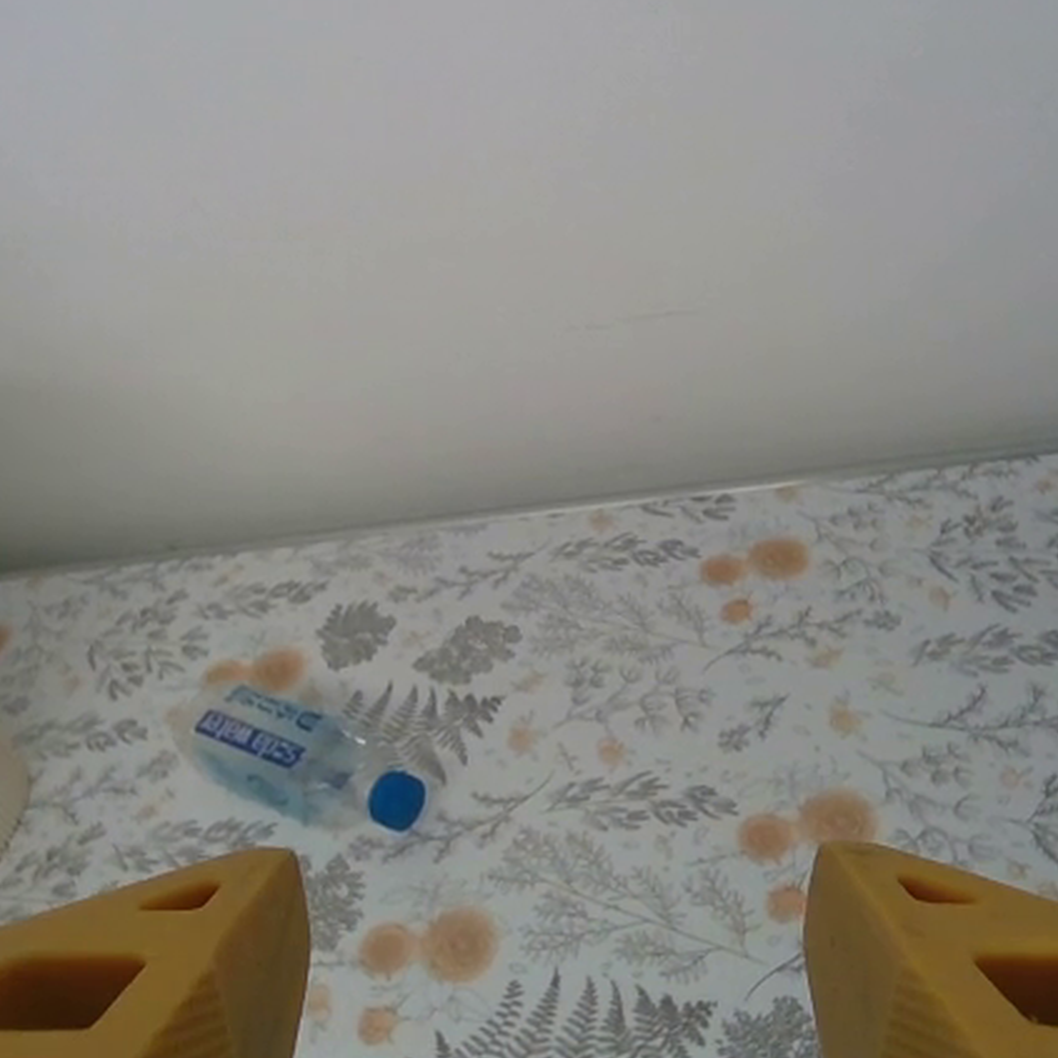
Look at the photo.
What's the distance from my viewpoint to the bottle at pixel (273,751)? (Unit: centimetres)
About 57.1 centimetres from the camera.
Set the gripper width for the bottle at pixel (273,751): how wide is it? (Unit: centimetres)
That'd be about 6.4 centimetres.
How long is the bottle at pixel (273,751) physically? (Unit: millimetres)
My estimate is 156 millimetres.
